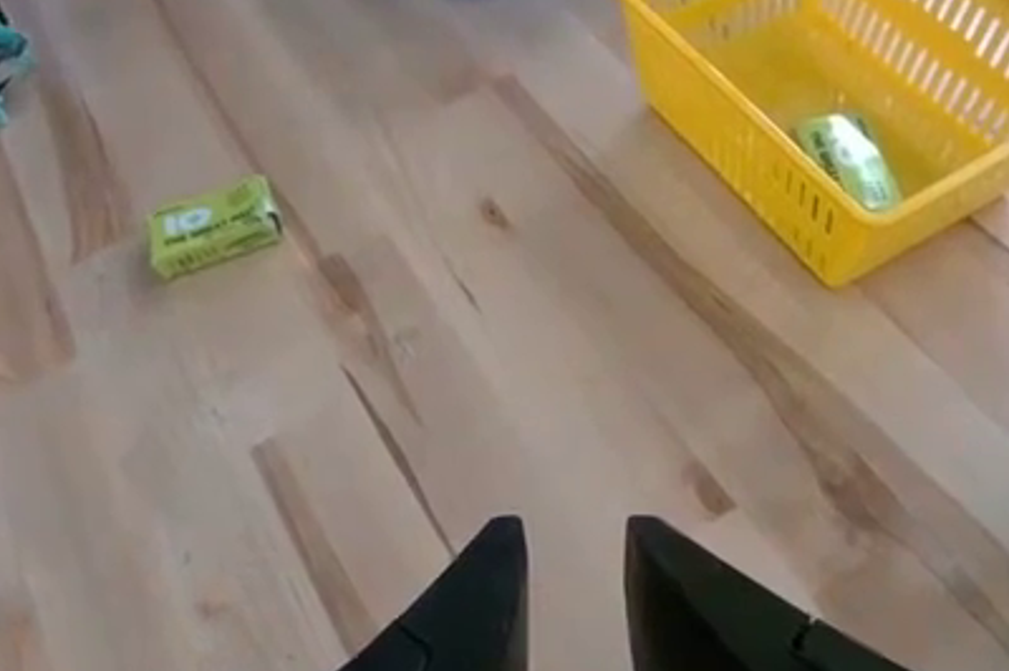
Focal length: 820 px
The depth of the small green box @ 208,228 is 331 millimetres.
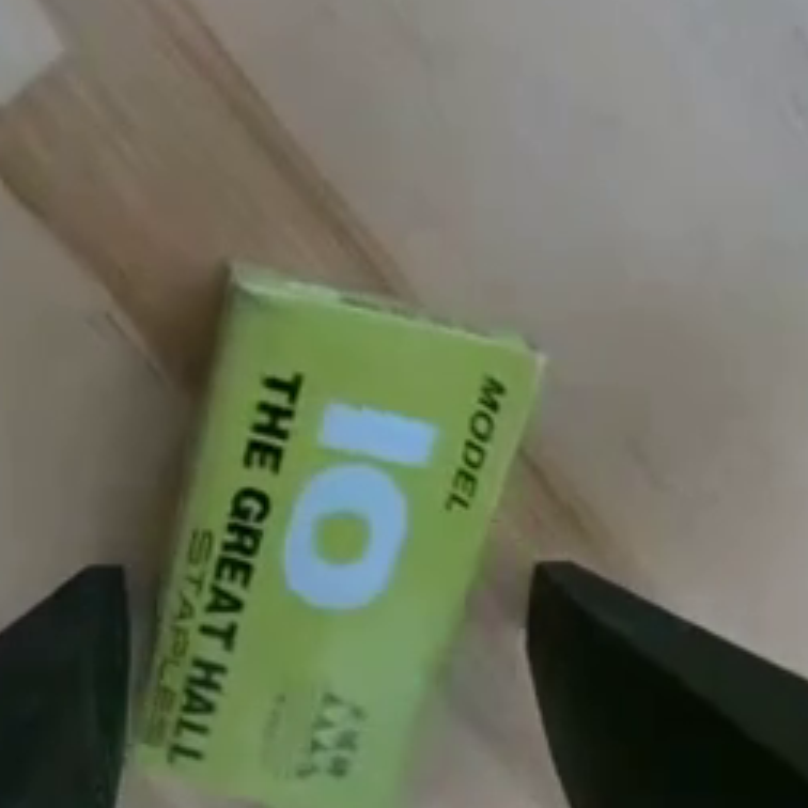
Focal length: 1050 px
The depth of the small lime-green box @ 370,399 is 93 millimetres.
